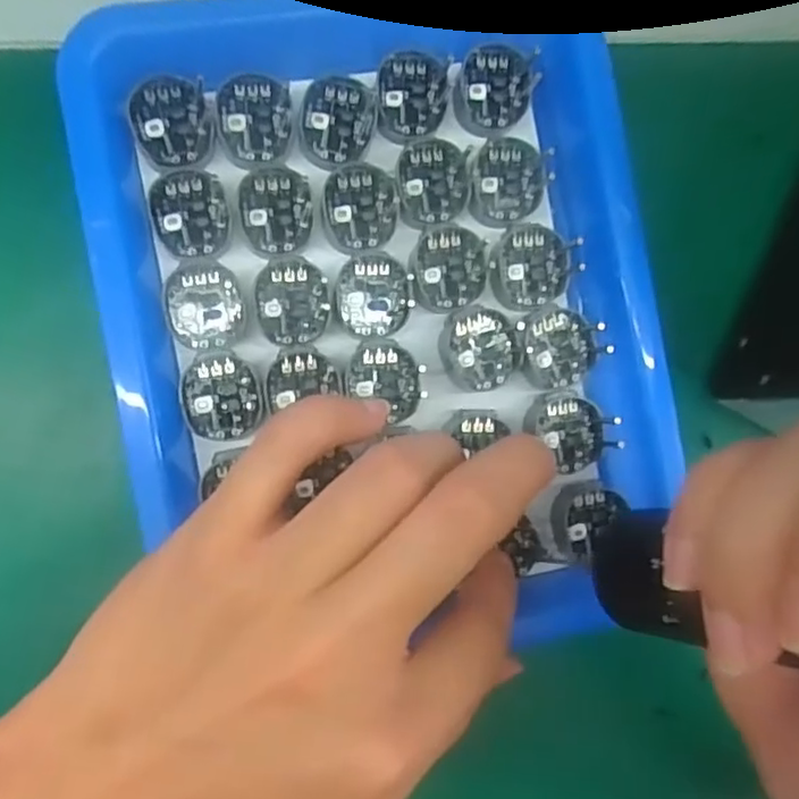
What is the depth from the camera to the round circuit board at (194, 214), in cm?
22.9
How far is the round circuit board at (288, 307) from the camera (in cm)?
23.5
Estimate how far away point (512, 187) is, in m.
0.245
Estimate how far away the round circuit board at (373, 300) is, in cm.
24.0
